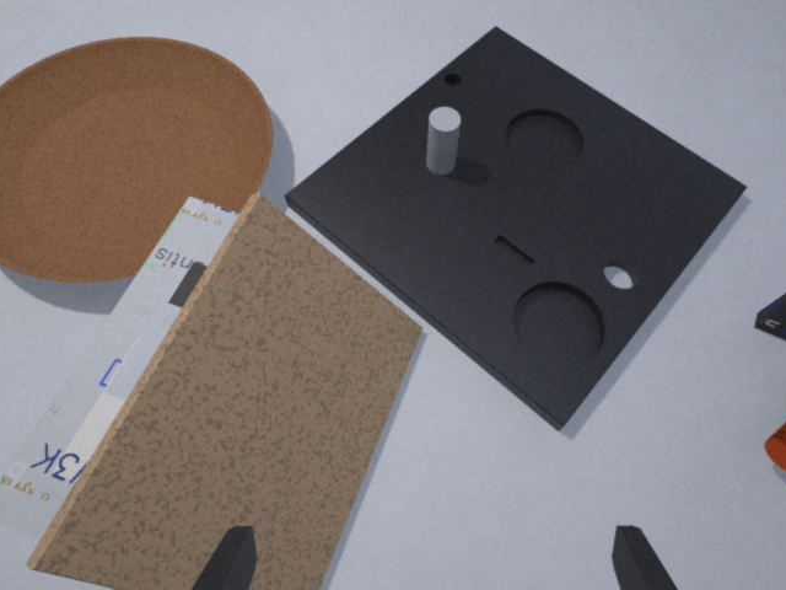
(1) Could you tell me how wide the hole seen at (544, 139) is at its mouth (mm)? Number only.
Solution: 42
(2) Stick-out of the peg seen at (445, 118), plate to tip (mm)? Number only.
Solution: 32
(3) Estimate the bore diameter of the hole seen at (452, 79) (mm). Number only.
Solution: 9
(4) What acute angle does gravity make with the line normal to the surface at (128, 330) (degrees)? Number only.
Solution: 0
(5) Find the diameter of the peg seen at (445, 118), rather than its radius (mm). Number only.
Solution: 15
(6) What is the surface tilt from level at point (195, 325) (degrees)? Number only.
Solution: 48
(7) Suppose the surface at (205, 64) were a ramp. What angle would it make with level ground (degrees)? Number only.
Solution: 41
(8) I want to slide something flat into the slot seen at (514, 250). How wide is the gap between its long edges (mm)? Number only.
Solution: 5
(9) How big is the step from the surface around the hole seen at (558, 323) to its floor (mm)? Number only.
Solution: 7
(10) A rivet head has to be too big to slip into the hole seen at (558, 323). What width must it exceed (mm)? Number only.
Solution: 42
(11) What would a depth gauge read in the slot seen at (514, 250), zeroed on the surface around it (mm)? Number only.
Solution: 4
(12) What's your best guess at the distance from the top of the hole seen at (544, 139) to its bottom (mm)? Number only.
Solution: 5
